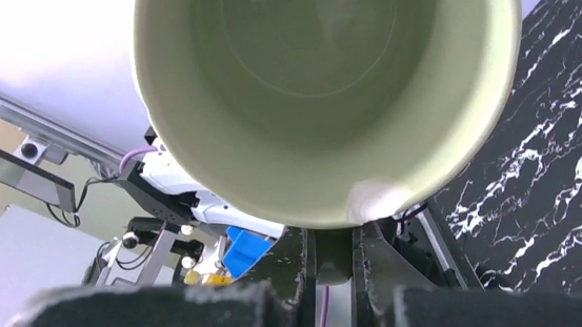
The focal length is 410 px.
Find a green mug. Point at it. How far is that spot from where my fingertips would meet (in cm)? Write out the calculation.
Where the fingertips would meet: at (336, 210), depth ≈ 14.9 cm
Green mug: at (326, 44), depth ≈ 14.9 cm
Ahead = object depth - fingertip depth = 14.9 - 14.9 = 0.0 cm
Right of the fingertips ≈ -0.3 cm
Down from the fingertips ≈ -6.0 cm
Straight-line distance = sqrt(ahead^2 + right^2 + down^2) = sqrt(0.0^2 + (-0.3)^2 + (-6.0)^2) = 6.0 cm
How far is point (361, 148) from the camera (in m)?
0.14
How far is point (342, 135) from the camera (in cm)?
14.5
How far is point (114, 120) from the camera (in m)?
0.74
